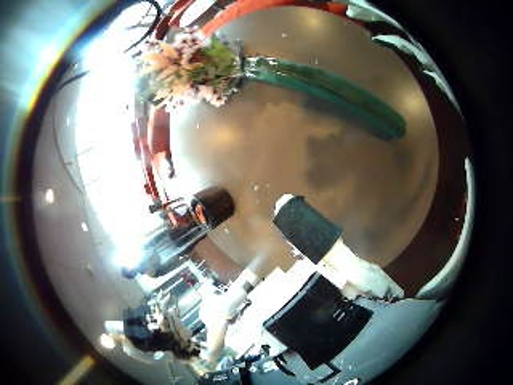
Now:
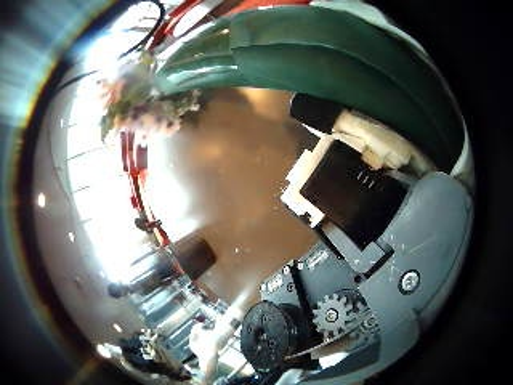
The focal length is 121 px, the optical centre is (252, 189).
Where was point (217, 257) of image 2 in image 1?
[237, 203]
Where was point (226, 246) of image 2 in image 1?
[247, 185]
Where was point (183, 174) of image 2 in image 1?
[210, 129]
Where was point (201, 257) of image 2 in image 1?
[222, 202]
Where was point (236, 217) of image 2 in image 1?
[257, 151]
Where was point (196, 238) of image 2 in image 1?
[218, 187]
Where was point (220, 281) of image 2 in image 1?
[237, 235]
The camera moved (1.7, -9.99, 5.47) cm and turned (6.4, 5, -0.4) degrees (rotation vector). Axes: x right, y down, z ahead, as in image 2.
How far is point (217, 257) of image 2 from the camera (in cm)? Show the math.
Match in image 1: (237, 203)
Lens distortion: too large to triangulate
Depth ≈ 29.1 cm
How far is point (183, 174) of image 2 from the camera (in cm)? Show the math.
Match in image 1: (210, 129)
Lens distortion: too large to triangulate
Depth ≈ 26.2 cm
